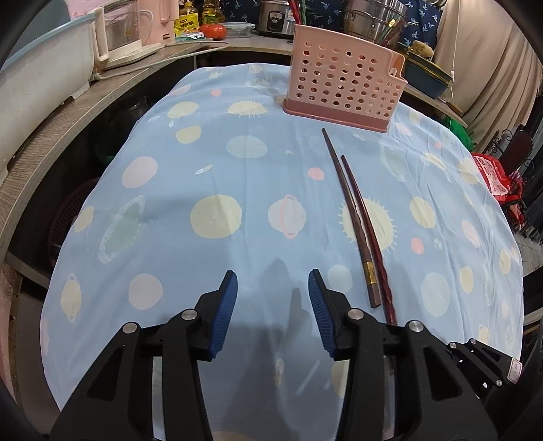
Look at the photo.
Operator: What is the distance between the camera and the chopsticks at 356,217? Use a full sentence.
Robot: Judging by eye, the chopsticks at 356,217 are 19.4 centimetres from the camera.
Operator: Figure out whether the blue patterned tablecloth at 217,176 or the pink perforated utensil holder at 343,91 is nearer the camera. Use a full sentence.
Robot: Of the two, the pink perforated utensil holder at 343,91 and the blue patterned tablecloth at 217,176, the one nearest the camera is the blue patterned tablecloth.
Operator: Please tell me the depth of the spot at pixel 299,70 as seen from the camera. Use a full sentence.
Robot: The estimated depth of the spot at pixel 299,70 from the camera is 23.7 centimetres.
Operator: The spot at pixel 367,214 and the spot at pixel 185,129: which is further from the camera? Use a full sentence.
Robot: Of the spot at pixel 367,214 and the spot at pixel 185,129, the more distant from the viewpoint is the spot at pixel 185,129.
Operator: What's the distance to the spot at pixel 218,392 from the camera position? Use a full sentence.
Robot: The spot at pixel 218,392 is at a depth of 10.0 centimetres.
